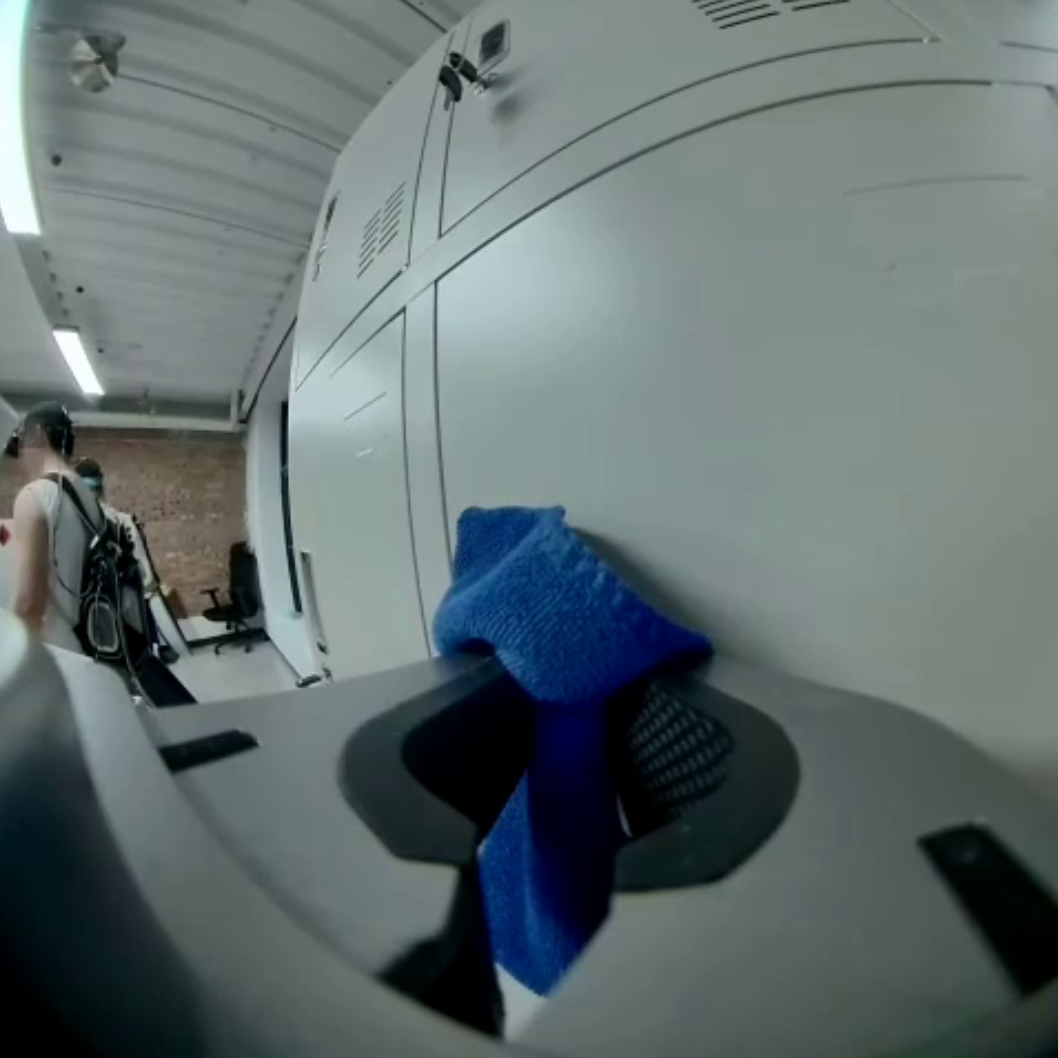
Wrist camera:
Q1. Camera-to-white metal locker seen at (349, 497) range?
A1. 8.6 inches

